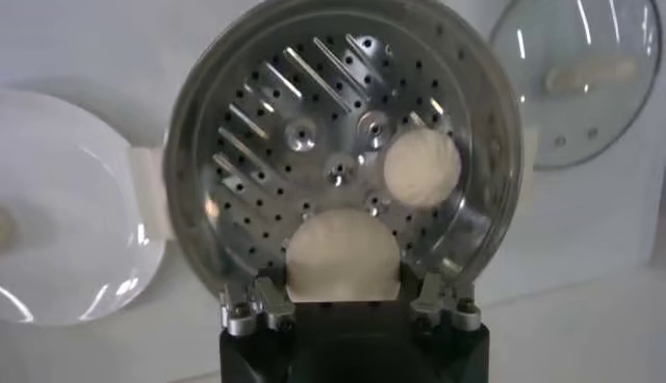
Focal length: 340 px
depth of the surface at column 171, row 72
A: 0.434 m
B: 0.229 m
C: 0.822 m
D: 0.121 m
A
depth of the surface at column 372, row 186
A: 0.081 m
B: 0.219 m
C: 0.361 m
D: 0.133 m
C
depth of the surface at column 51, row 227
A: 0.818 m
B: 0.461 m
C: 1.450 m
B
depth of the surface at column 273, row 255
A: 0.370 m
B: 1.534 m
C: 0.753 m
D: 0.181 m
A
